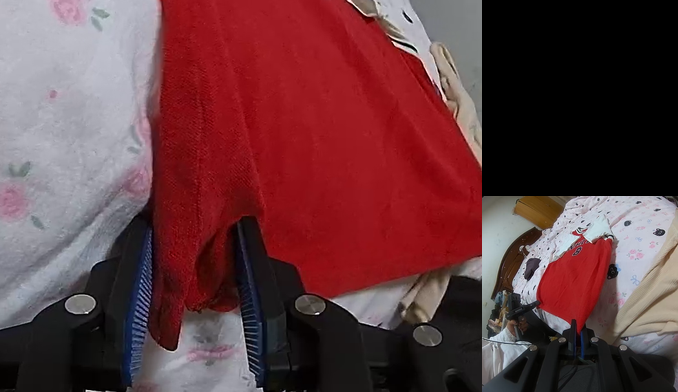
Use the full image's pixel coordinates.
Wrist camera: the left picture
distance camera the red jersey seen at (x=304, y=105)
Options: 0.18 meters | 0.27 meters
0.18 meters
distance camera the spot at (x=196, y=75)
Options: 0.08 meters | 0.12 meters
0.12 meters
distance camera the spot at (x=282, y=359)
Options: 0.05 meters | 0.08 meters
0.08 meters
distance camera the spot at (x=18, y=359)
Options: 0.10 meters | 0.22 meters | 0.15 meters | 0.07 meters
0.07 meters
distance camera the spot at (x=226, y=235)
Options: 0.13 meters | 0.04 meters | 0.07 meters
0.13 meters
